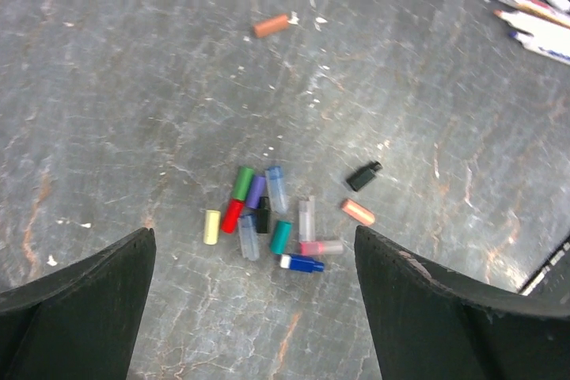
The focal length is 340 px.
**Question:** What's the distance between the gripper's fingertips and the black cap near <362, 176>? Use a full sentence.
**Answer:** The distance from the fingertips to the black cap near <362, 176> is 19.7 centimeters.

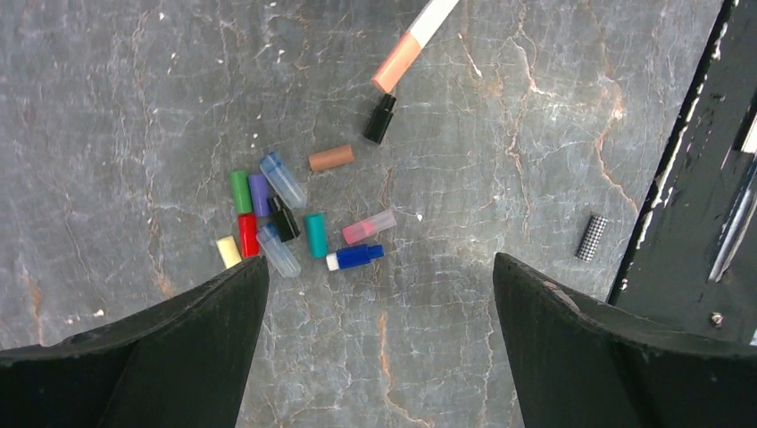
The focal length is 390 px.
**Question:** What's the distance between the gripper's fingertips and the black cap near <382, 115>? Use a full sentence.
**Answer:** The distance from the fingertips to the black cap near <382, 115> is 14.3 centimeters.

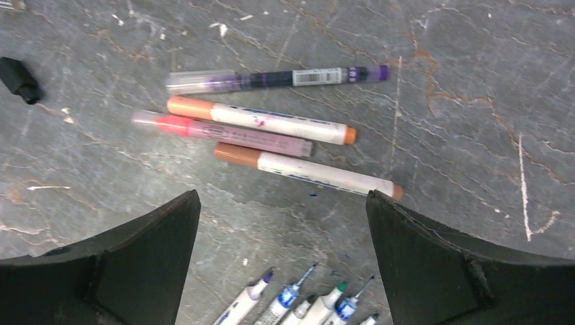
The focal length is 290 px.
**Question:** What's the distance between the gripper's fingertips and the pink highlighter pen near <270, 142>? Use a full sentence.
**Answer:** The distance from the fingertips to the pink highlighter pen near <270, 142> is 4.9 centimeters.

